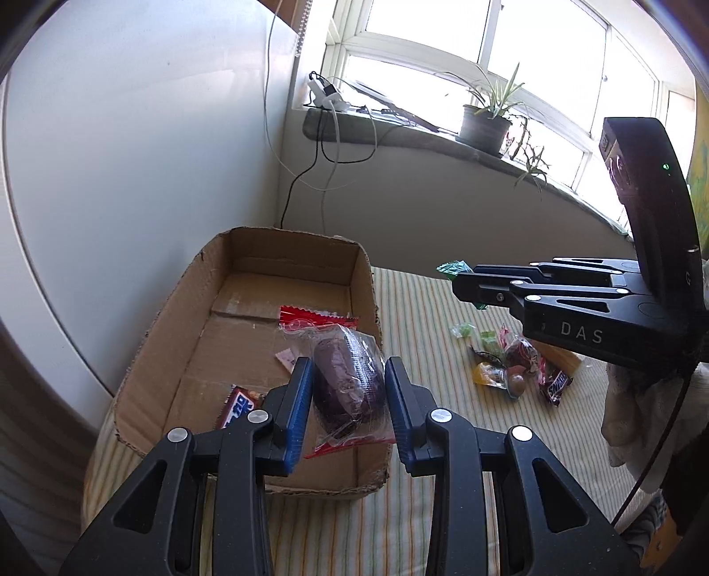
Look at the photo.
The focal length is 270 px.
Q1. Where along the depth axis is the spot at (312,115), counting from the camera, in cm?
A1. The camera is 53.7 centimetres from the spot at (312,115).

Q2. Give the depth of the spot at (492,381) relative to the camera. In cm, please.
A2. 24.8 centimetres from the camera.

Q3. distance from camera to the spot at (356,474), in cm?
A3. Looks like 17.0 centimetres.

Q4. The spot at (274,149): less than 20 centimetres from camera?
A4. Nope

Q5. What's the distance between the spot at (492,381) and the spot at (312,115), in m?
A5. roughly 0.632 metres

